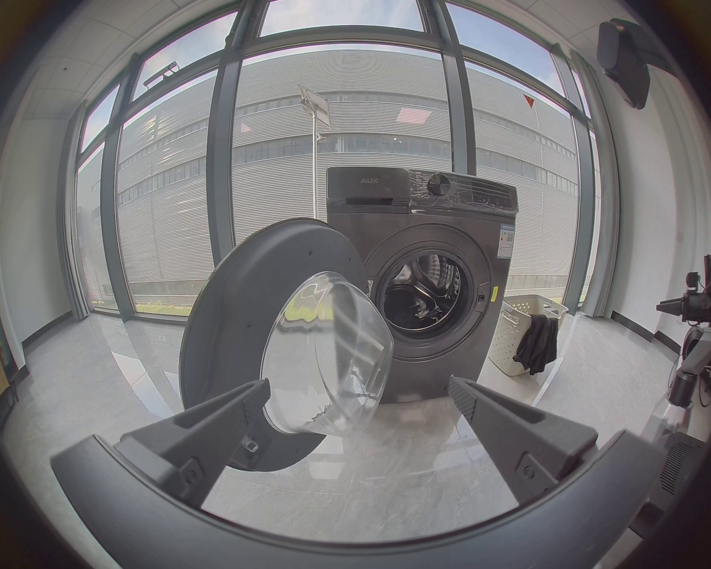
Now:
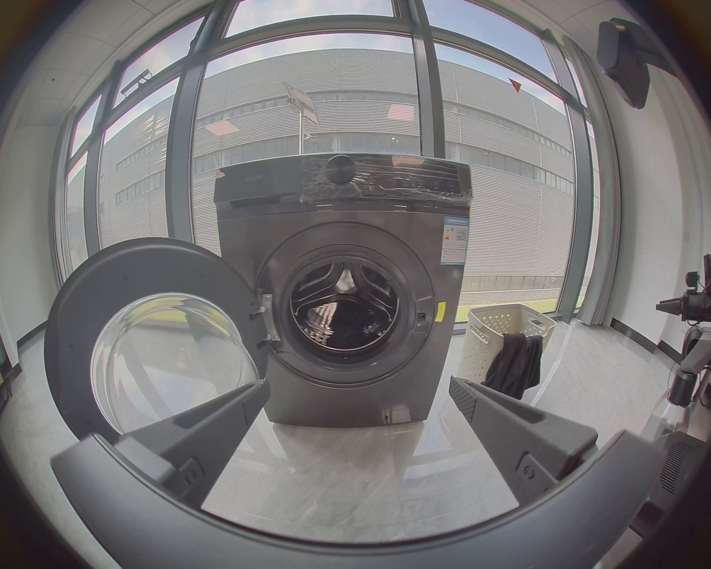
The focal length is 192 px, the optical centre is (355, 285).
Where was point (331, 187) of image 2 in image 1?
[432, 197]
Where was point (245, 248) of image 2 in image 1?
[355, 240]
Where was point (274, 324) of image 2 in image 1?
hidden
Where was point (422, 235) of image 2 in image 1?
[486, 237]
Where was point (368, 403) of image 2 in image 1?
[433, 375]
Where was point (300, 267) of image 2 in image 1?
[400, 258]
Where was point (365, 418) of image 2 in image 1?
[427, 391]
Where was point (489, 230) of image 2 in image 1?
hidden
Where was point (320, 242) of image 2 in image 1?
[418, 239]
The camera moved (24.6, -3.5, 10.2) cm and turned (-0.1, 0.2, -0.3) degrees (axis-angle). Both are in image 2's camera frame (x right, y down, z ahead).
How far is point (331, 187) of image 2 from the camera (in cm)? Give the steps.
Match in image 1: (432, 197)
Lens distortion: too large to triangulate
Estimated depth ≈ 35.3 cm
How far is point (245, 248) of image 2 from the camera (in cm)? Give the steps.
Match in image 1: (355, 240)
Lens distortion: too large to triangulate
Estimated depth ≈ 39.3 cm
